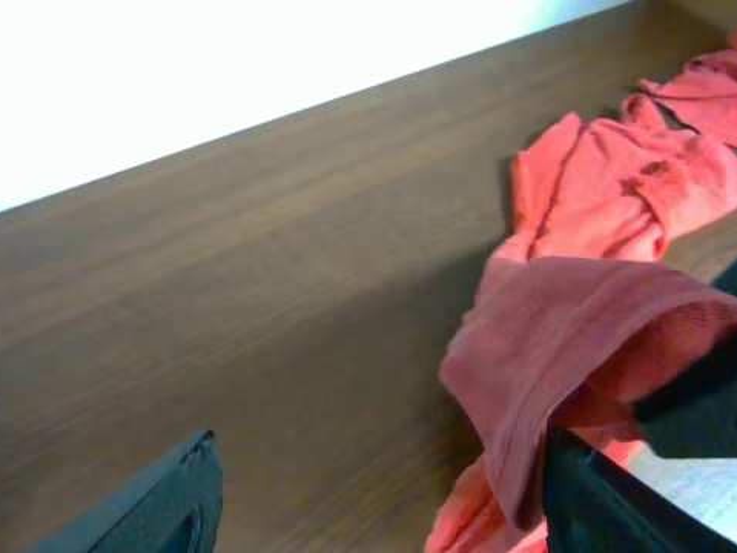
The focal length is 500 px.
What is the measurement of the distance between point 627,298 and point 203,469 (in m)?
0.082

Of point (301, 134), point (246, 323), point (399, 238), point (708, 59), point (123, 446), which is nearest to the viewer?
point (123, 446)

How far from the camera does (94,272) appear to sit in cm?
44.1

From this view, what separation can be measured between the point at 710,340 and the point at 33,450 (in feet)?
1.352

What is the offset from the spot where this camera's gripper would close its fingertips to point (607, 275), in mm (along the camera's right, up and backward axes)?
(45, 34, -2)

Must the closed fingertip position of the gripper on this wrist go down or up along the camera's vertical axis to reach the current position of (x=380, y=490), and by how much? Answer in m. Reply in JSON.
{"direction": "down", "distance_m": 0.118}

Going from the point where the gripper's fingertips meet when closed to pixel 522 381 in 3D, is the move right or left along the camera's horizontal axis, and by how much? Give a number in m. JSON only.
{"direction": "right", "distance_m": 0.029}

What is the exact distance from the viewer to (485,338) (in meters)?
0.122

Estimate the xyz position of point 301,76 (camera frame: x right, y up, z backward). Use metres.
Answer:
(-0.075, 0.225, -0.562)

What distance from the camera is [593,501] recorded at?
71 millimetres

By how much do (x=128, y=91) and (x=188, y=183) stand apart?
9.8cm

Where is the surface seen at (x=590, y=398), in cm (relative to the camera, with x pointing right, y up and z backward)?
(4.4, -2.4, -9.7)

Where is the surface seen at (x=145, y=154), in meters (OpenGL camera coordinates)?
(-0.231, 0.126, -0.521)

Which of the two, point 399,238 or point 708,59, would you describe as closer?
point 399,238

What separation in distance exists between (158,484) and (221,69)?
0.504 m

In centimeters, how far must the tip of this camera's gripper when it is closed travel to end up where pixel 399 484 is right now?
28.5

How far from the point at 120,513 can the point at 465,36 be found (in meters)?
0.718

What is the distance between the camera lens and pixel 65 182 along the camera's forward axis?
492 millimetres

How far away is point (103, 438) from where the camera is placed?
1.180ft

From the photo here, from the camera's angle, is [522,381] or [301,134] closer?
[522,381]

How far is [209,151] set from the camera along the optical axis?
542mm

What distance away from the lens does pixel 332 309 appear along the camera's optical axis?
43.7cm

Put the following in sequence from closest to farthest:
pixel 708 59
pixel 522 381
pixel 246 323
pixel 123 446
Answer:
pixel 522 381 < pixel 123 446 < pixel 246 323 < pixel 708 59

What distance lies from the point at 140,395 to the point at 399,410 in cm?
19.7

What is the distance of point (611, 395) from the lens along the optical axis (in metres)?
0.095

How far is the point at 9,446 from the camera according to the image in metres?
0.353

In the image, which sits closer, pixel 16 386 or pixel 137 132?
pixel 16 386
